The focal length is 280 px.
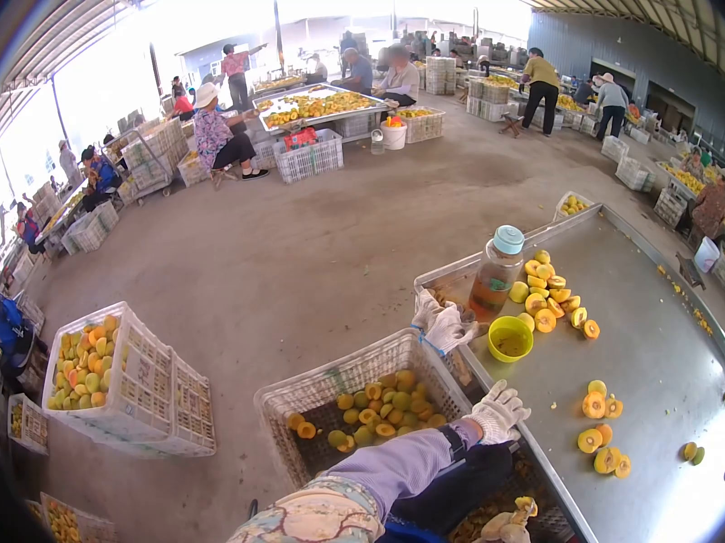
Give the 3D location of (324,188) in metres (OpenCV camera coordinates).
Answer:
(-0.285, -0.622, 2.010)

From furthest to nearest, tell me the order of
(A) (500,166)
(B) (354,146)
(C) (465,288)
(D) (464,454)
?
1. (B) (354,146)
2. (A) (500,166)
3. (C) (465,288)
4. (D) (464,454)

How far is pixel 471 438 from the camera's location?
361 mm

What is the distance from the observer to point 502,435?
1.284 feet

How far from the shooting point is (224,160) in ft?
6.746

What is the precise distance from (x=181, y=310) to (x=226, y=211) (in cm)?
94.9

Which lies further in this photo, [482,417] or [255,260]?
[255,260]

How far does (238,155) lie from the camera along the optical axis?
6.813ft

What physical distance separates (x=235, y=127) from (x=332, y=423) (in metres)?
2.413

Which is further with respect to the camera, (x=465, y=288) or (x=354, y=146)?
(x=354, y=146)

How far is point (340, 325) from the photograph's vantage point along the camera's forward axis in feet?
3.830

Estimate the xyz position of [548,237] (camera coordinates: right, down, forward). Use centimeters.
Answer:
(67.8, -12.4, 85.2)

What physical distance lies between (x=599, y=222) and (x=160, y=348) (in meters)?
1.860

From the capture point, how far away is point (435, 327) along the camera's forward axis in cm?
59.0

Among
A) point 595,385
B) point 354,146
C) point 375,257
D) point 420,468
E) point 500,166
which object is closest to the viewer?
point 420,468

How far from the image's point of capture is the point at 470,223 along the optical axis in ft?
5.140

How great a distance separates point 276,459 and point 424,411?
1.621 feet

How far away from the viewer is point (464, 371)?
62.2 centimetres

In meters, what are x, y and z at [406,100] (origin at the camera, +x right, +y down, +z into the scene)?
(0.475, -1.927, 2.685)

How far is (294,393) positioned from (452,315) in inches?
20.29

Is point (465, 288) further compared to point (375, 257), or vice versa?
point (375, 257)

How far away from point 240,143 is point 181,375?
193.0 cm

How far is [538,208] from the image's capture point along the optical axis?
1650 millimetres
